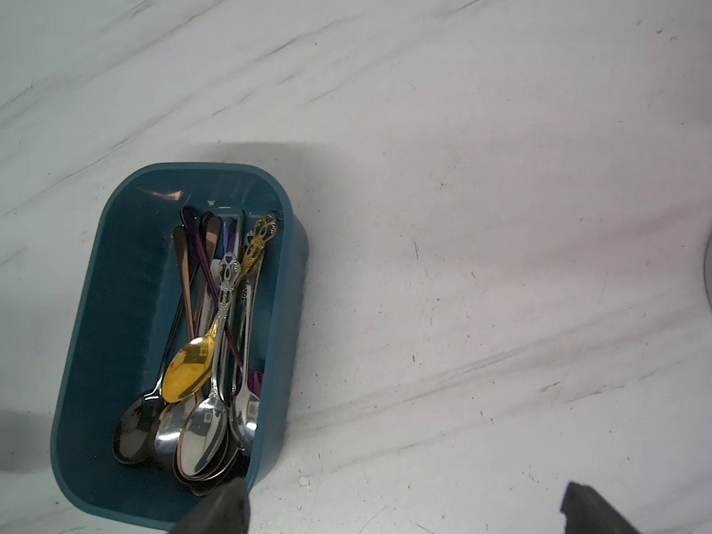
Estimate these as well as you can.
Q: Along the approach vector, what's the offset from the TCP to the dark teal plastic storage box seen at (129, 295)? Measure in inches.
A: About 8.7in, forward only.
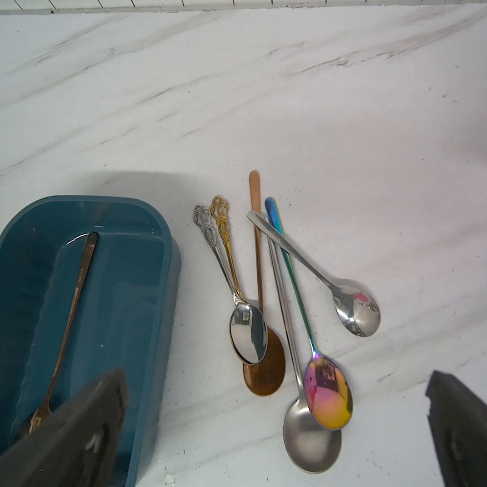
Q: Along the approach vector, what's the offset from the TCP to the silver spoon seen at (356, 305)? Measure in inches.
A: About 6.9in, forward only.
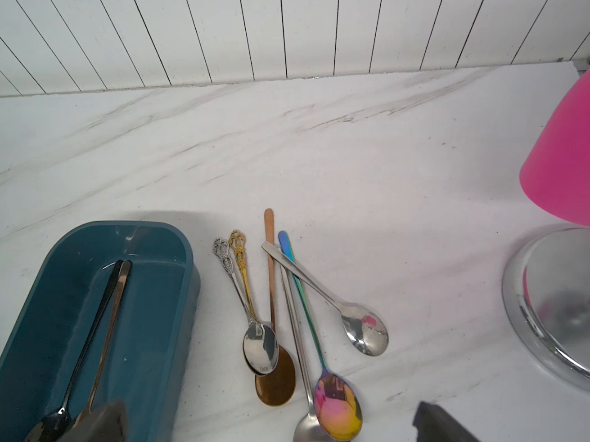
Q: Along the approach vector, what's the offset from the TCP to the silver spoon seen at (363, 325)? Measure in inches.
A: About 7.0in, forward only.
